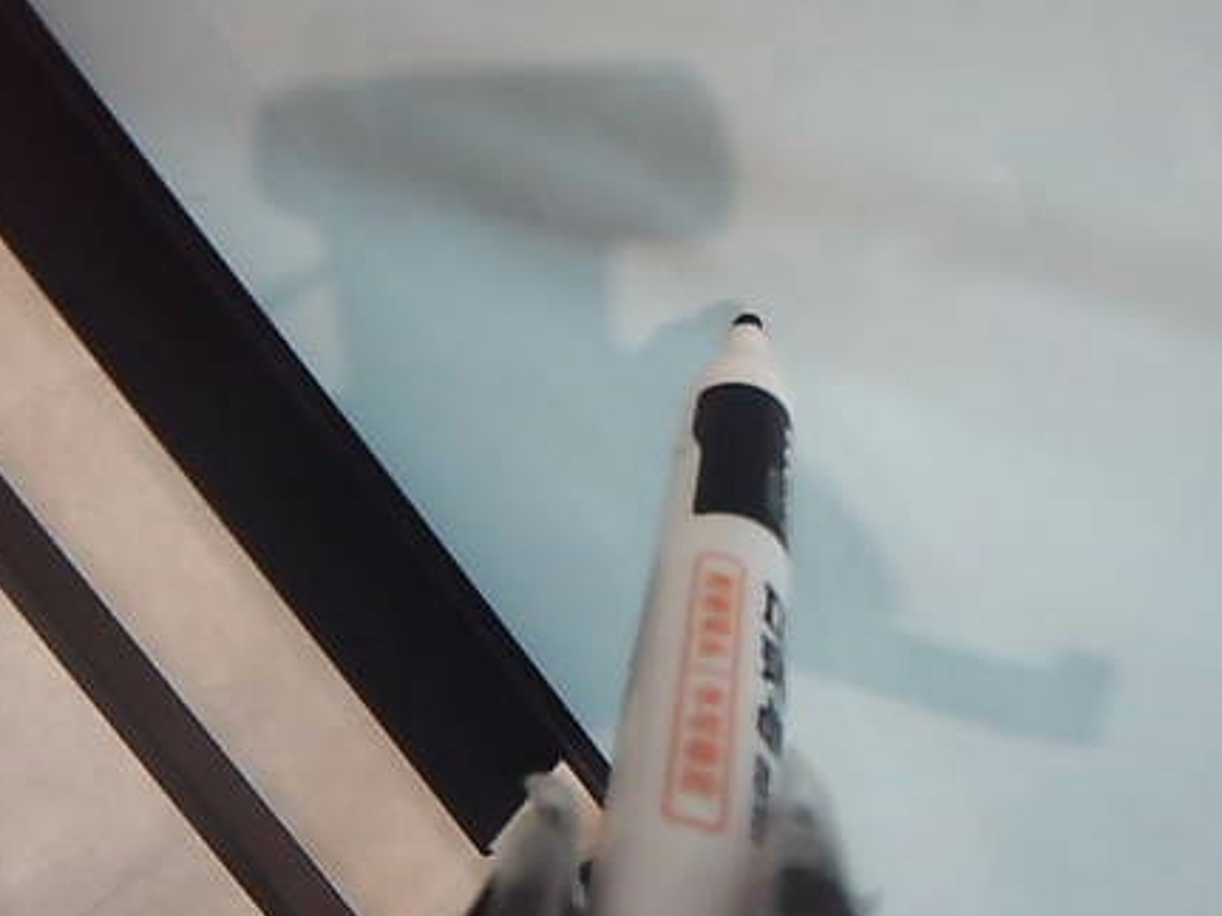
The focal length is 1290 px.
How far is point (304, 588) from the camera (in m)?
0.296
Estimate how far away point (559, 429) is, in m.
0.261
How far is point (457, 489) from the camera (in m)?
0.296
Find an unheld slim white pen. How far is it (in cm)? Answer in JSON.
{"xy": [696, 764], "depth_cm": 10.9}
